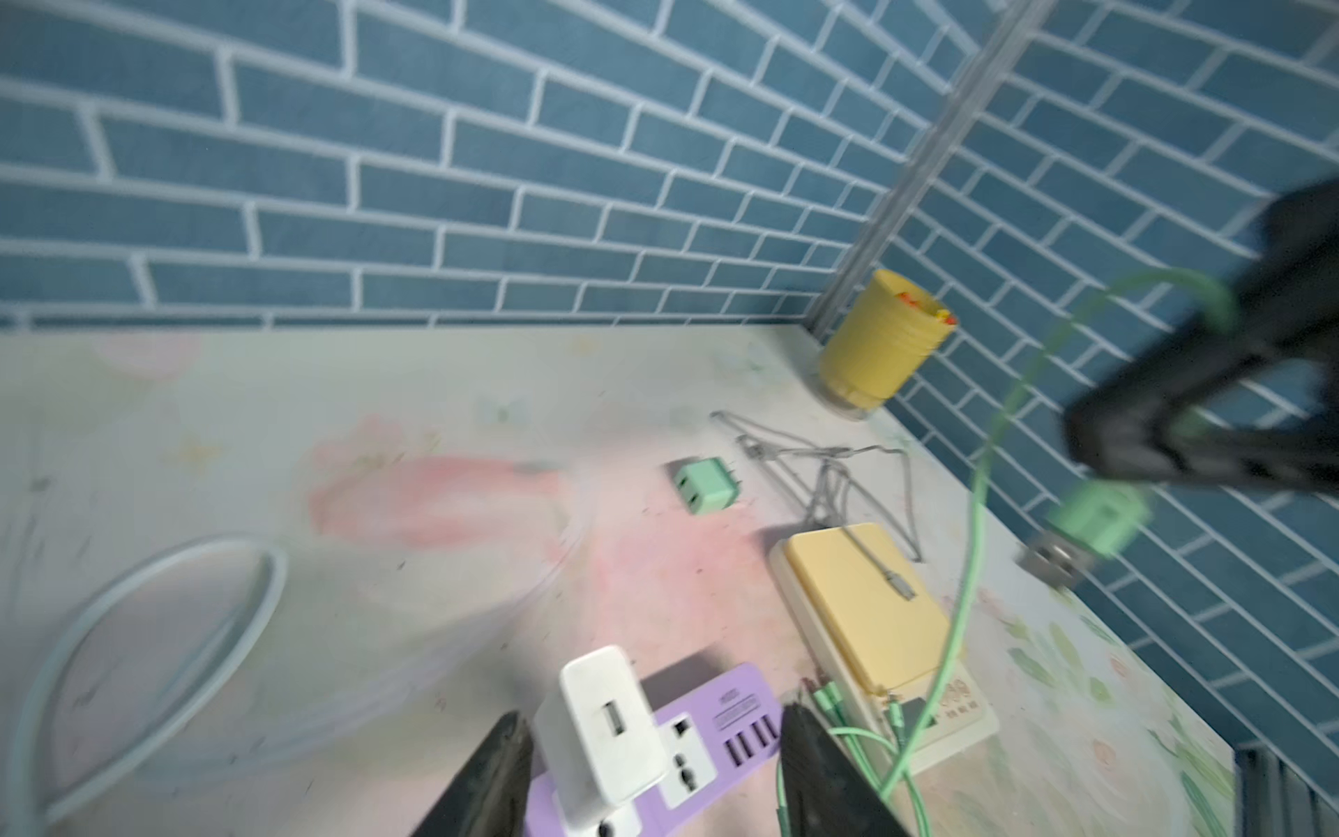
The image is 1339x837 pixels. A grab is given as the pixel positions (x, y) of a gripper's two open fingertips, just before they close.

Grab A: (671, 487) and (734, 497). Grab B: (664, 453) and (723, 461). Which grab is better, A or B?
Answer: A

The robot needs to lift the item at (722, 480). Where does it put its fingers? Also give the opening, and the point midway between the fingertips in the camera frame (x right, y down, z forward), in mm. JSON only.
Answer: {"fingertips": [[671, 456], [727, 531]], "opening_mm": 83, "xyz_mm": [39, 38, 421]}

